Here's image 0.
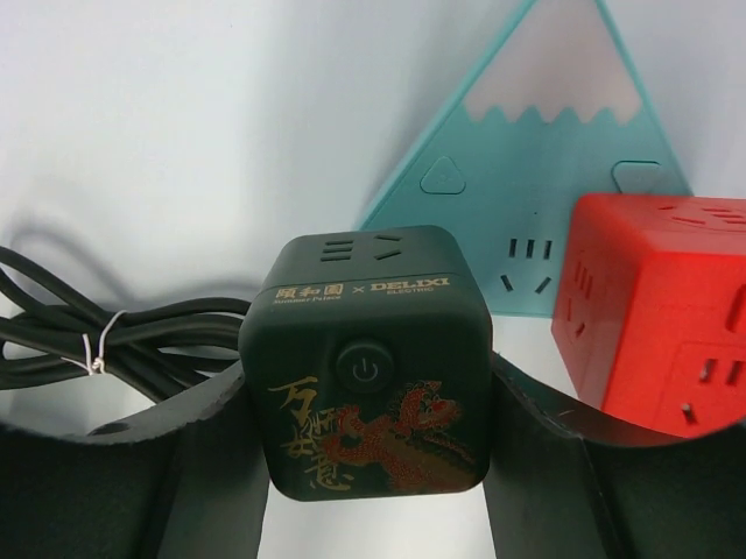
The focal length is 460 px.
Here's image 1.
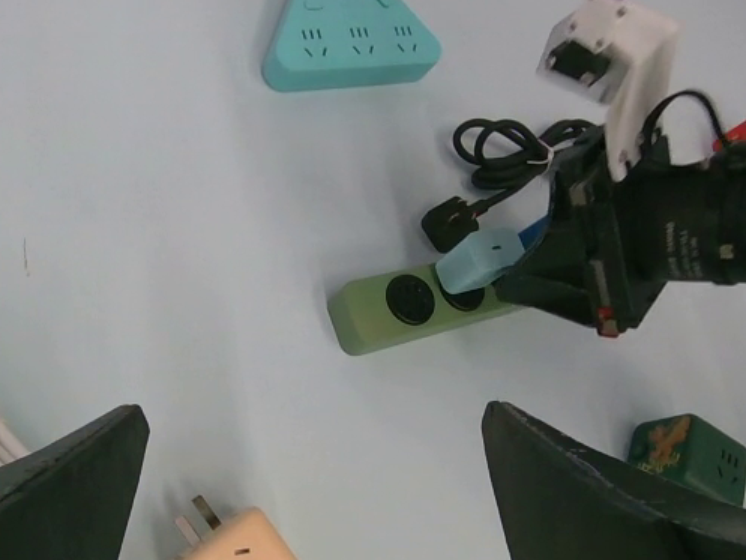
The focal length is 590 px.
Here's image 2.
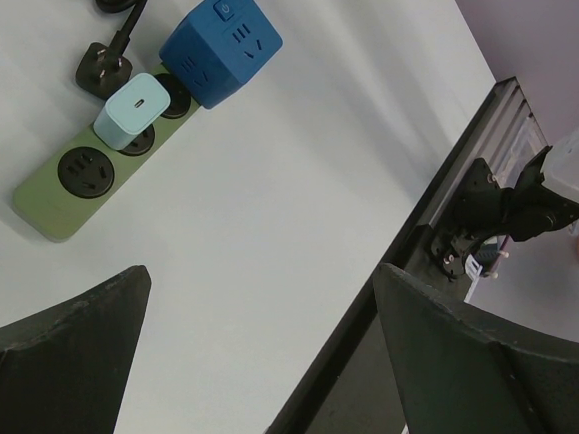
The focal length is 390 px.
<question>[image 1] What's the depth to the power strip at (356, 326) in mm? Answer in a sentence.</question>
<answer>The camera sees the power strip at (356, 326) at a depth of 391 mm.</answer>
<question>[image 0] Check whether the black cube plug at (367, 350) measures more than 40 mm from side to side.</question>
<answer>Yes</answer>
